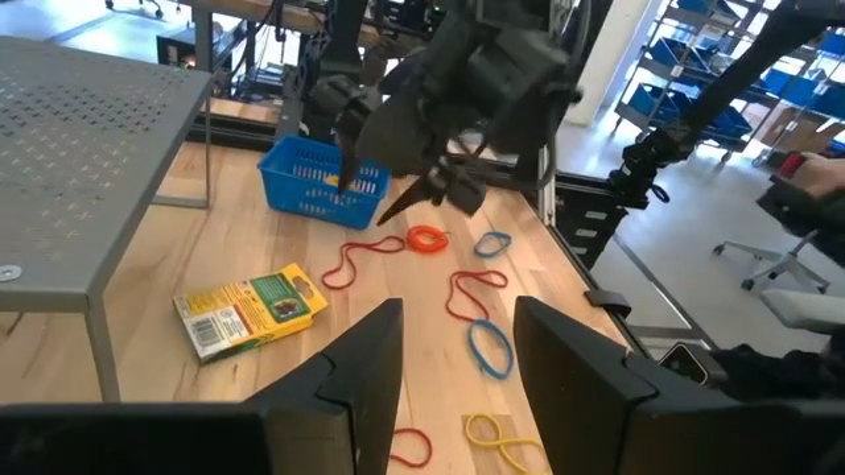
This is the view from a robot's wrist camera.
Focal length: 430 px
### If I pad the canvas so the box at column 239, row 316 ends up centred, which side needs the extra padding, left or right?
left

### In a horizontally flipped print of this photo, which half, right or left, should you tell a friend to check for the box at column 239, row 316?
right

